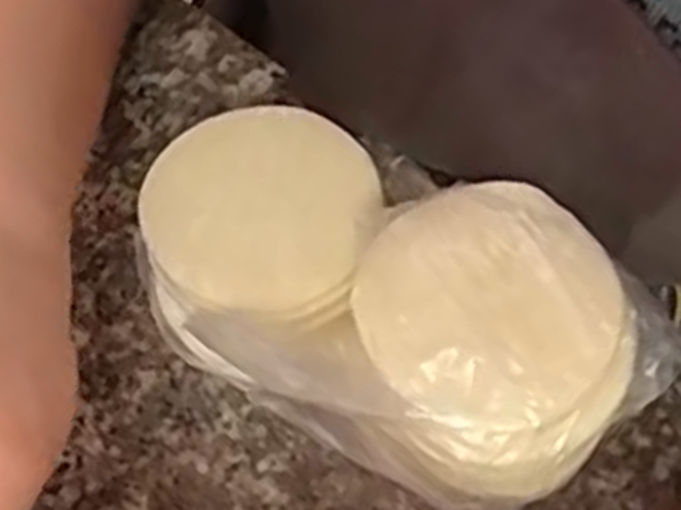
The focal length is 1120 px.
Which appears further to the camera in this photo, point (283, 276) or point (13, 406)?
point (283, 276)

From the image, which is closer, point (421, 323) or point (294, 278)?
point (421, 323)

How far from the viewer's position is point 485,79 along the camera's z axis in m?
0.286

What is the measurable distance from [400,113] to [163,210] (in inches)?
2.87

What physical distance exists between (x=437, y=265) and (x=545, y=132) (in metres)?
0.043

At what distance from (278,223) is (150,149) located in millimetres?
75

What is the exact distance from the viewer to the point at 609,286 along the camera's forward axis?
27.5cm

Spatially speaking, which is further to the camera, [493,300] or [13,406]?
[493,300]

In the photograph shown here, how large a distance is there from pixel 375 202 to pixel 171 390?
0.086 m

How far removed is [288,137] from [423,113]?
0.042 metres

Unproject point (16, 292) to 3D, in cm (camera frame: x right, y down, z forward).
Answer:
(-7.2, 0.8, 24.4)

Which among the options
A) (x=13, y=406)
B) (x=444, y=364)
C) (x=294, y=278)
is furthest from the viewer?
(x=294, y=278)

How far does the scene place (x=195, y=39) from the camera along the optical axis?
1.254 feet

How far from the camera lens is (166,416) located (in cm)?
33.6

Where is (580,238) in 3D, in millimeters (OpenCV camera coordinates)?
(59, -4, 280)

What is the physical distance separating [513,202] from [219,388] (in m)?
0.113

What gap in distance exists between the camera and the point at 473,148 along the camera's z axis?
0.302 metres

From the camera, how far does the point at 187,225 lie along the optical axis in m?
0.315

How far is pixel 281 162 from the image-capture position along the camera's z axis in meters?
0.324

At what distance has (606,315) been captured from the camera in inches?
10.70

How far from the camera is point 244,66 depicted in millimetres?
379

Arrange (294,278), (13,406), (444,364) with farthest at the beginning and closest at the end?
1. (294,278)
2. (444,364)
3. (13,406)

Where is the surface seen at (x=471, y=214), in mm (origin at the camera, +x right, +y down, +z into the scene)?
(33, -10, 282)
